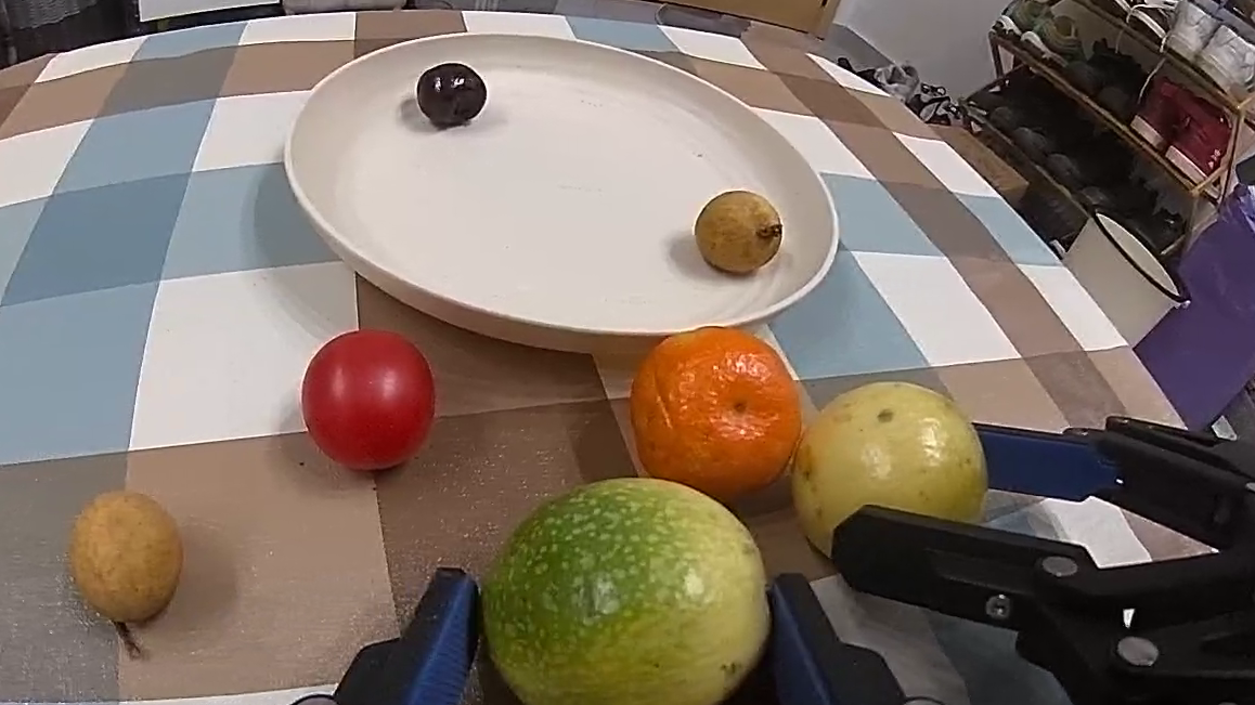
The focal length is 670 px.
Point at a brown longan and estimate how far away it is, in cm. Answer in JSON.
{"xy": [737, 231], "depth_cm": 20.9}
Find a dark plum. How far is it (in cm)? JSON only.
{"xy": [452, 93], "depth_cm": 23.4}
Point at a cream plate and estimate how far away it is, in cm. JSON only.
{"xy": [377, 221], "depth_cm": 20.1}
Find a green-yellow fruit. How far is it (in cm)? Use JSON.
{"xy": [626, 605], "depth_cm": 9.7}
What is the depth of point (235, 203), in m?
0.20
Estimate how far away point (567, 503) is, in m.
0.11
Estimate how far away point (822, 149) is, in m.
0.33
